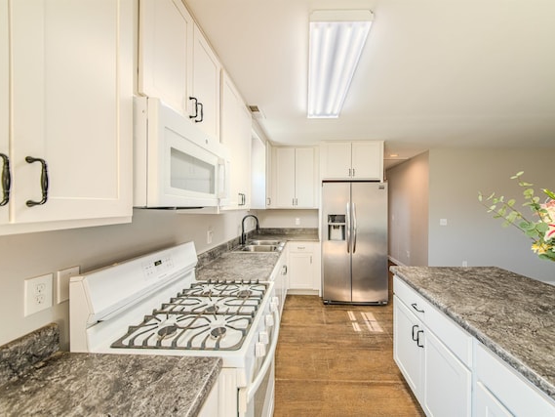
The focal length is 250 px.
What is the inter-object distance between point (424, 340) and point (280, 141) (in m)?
3.02

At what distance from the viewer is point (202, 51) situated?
55.6 inches

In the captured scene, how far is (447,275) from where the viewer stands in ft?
5.62

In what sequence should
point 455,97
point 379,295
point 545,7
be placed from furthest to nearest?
point 379,295
point 455,97
point 545,7

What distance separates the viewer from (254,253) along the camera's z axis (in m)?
2.49

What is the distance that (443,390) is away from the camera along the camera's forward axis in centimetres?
126

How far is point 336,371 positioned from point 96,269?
1931 mm

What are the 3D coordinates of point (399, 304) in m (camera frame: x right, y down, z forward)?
(0.96, 0.75, 1.87)

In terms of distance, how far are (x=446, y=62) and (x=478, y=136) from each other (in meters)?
2.41

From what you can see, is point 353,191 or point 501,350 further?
point 353,191

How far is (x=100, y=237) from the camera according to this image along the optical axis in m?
1.08

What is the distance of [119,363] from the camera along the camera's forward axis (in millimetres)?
793

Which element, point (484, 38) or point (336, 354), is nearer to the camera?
point (484, 38)

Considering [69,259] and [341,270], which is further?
[341,270]

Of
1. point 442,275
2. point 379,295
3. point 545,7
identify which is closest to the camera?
point 545,7

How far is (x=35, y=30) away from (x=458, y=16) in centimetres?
172

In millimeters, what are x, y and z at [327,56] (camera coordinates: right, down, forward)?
(322, -965, 1546)

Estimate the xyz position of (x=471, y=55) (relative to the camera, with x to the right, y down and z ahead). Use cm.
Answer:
(127, -100, 153)

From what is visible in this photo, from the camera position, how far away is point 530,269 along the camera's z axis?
3.99 metres

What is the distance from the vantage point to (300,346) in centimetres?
241

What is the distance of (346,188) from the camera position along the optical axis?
346 centimetres

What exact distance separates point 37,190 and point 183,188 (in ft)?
1.64

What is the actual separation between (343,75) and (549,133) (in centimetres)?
350
